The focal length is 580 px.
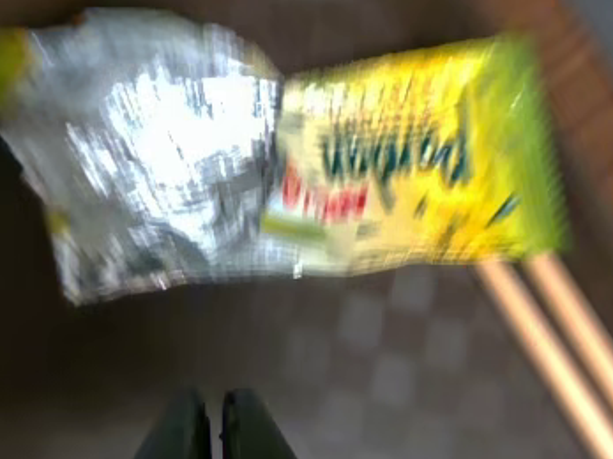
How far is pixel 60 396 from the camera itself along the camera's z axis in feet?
0.431

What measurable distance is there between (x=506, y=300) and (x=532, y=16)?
91 millimetres

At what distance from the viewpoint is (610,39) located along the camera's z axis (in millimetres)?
190

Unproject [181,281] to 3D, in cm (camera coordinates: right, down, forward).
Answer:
(-3.2, 1.3, 14.4)

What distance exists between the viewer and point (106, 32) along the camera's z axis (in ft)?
0.430

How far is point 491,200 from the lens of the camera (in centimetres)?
15.9

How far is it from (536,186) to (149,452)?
126 mm

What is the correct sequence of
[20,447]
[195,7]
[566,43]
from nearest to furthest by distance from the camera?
[20,447] < [195,7] < [566,43]

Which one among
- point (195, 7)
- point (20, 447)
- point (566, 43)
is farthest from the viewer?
point (566, 43)

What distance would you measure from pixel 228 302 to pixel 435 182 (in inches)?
2.48

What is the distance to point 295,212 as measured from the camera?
143 millimetres

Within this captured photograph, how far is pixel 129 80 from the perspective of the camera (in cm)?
12.9

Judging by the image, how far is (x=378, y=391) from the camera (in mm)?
155

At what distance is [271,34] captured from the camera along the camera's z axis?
160 millimetres

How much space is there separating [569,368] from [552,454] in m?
0.023

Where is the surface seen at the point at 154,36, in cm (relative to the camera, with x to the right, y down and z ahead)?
(-3.7, -4.7, 13.3)

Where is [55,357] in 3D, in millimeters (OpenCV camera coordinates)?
(-61, 31, 132)

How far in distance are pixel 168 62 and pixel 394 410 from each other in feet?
0.345

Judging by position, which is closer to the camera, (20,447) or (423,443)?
(20,447)

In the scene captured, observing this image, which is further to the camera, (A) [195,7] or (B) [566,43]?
(B) [566,43]

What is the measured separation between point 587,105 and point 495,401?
0.095 m

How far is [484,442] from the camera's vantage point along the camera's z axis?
161mm

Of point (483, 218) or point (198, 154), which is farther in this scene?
point (483, 218)
